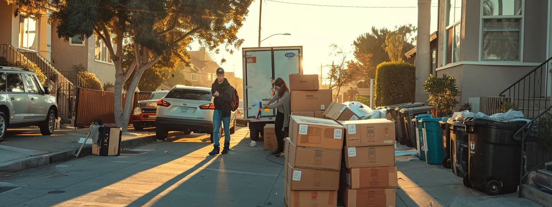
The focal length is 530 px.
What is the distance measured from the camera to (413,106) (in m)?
13.0

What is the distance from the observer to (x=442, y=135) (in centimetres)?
966

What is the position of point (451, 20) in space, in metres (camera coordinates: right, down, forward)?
(4.93, -2.35, 14.82)

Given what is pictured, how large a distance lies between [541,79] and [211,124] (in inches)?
328

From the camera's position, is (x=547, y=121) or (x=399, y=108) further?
(x=399, y=108)

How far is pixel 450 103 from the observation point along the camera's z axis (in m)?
13.0

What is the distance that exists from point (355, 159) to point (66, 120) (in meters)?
16.0

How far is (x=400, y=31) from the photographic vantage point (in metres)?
61.8

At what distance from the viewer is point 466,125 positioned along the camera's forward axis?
7.36m

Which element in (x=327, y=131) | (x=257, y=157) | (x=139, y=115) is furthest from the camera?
(x=139, y=115)

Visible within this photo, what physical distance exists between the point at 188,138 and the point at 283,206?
10808 mm

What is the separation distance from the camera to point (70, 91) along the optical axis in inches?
779

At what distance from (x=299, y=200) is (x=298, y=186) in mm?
148

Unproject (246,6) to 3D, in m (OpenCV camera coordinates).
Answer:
(-1.03, -3.34, 18.25)

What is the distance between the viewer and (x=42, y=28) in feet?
84.6

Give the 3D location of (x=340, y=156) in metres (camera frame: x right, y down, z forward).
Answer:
(0.72, 0.60, 5.97)

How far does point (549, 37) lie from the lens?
11666 mm

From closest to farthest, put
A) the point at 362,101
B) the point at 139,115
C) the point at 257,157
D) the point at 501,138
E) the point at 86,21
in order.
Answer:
the point at 501,138
the point at 257,157
the point at 86,21
the point at 139,115
the point at 362,101

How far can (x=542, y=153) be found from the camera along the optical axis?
7651 mm

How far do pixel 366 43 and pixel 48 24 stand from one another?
36680mm

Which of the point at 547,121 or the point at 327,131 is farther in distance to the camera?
the point at 547,121

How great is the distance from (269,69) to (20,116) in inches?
253

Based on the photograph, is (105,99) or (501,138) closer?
(501,138)
